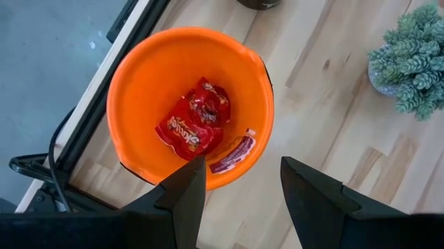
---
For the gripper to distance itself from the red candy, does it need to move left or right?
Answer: Right
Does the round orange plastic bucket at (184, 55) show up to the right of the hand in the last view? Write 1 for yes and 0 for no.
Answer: 0
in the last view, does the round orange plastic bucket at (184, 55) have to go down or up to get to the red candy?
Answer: Down
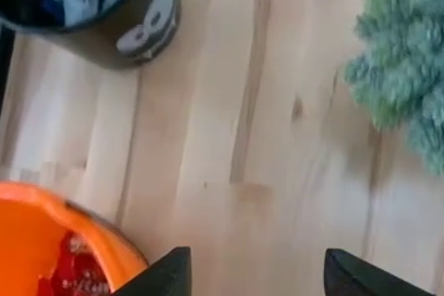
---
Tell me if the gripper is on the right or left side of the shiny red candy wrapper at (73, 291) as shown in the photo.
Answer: Right
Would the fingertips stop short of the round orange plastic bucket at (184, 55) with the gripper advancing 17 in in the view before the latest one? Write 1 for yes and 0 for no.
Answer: 0
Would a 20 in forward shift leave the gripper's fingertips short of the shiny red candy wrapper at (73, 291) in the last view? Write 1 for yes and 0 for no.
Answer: 0
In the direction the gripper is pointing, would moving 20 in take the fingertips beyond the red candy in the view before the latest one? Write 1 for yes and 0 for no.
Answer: 1
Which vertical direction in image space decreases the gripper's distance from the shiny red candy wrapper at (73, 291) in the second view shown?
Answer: Down
